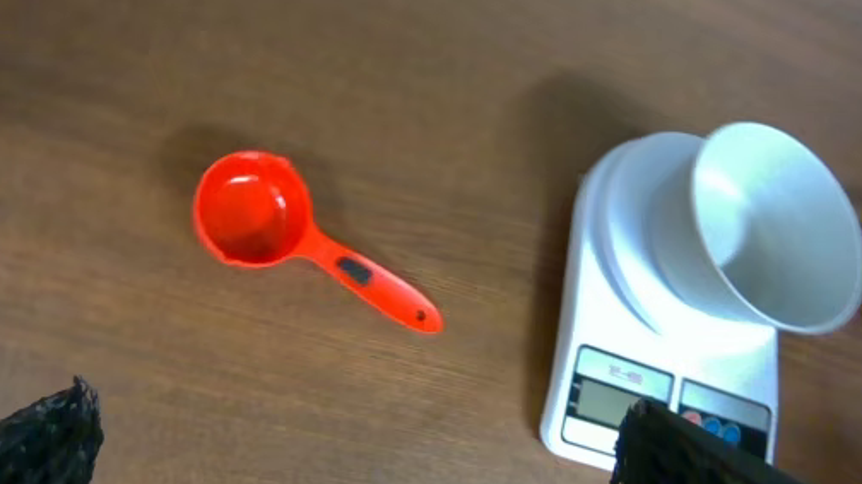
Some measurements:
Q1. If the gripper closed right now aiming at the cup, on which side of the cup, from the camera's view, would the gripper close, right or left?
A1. left

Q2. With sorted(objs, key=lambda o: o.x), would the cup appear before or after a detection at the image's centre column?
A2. after

